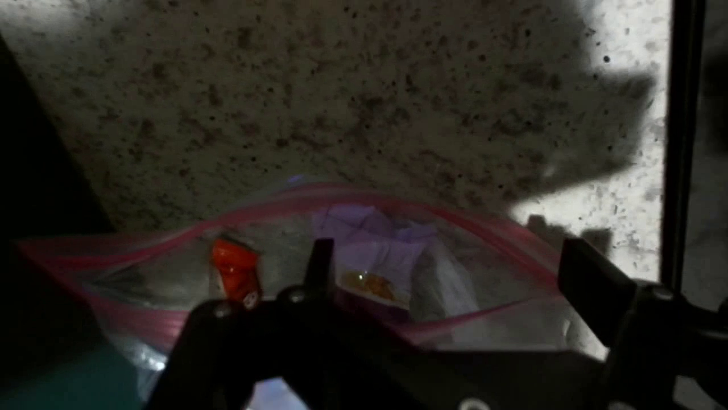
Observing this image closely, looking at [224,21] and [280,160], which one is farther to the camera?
[280,160]

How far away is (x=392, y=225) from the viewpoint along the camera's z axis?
0.207 metres

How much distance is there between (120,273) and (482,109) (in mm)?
208

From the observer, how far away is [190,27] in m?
0.177

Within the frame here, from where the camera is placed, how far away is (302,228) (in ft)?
0.723

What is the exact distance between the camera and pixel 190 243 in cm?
23.1

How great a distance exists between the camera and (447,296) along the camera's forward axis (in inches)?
8.59

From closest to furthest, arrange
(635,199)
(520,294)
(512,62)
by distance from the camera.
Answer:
(512,62), (635,199), (520,294)

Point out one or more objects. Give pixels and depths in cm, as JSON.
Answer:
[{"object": "desk", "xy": [352, 103], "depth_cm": 18.4}]

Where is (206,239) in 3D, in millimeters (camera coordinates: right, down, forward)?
(-89, 18, 230)

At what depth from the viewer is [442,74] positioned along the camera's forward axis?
0.569 ft

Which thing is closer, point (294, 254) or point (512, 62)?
point (512, 62)

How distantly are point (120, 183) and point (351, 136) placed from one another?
0.425ft

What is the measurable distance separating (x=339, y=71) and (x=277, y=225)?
0.088 meters

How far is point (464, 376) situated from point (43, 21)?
224mm

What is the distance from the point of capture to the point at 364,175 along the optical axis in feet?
0.658

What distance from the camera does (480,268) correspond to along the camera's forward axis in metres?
0.213

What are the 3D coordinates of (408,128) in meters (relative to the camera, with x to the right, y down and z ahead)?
(0.019, -0.034, 0.187)
